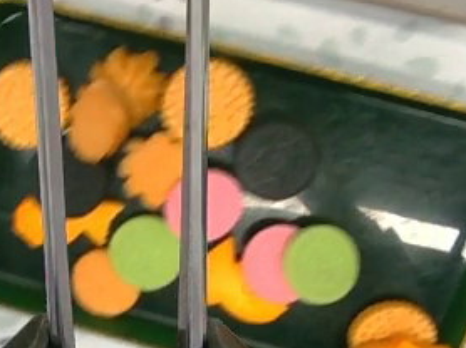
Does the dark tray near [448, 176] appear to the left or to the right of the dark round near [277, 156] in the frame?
right
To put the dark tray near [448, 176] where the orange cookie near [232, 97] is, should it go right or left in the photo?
left
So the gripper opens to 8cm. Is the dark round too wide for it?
No.
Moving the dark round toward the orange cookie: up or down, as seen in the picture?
up
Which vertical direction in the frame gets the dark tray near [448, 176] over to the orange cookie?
up
